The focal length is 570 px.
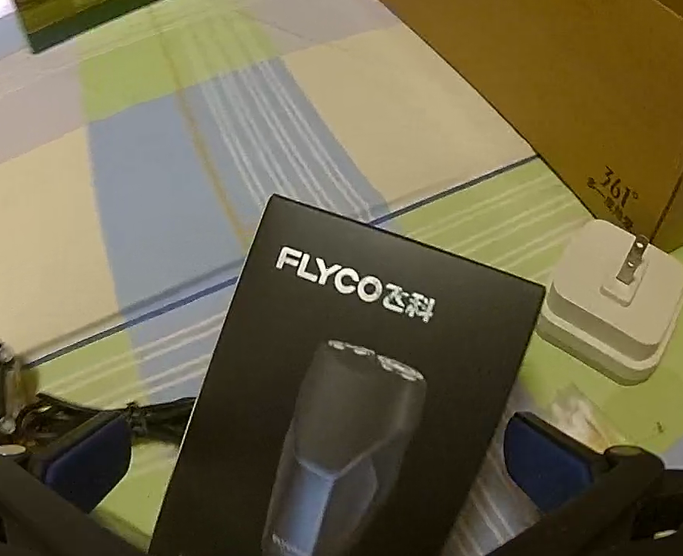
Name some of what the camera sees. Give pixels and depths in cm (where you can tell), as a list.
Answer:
- dark cable (78, 413)
- black shaver box (358, 396): 14.4 cm
- checked tablecloth (120, 189): 32.2 cm

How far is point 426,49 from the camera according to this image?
40.0 centimetres

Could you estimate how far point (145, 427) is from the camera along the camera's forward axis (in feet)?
0.717

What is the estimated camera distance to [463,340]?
14.1 cm

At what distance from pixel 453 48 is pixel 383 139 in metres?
0.098

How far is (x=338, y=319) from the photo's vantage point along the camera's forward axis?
0.487 feet

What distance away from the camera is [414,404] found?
0.463 feet

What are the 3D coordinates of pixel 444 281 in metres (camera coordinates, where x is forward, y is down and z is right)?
(0.144, 0.001, 0.026)

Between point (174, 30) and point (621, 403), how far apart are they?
0.423 m

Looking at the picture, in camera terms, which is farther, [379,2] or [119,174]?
[379,2]

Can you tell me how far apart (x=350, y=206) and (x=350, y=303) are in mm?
164

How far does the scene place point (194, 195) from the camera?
0.315 metres

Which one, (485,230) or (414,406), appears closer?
(414,406)

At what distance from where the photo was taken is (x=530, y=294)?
0.458 feet

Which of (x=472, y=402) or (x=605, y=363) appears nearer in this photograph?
(x=472, y=402)

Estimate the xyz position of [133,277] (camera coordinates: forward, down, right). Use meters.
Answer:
(0.282, 0.000, -0.107)

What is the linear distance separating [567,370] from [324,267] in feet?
0.482

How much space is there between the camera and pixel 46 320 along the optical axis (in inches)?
10.53
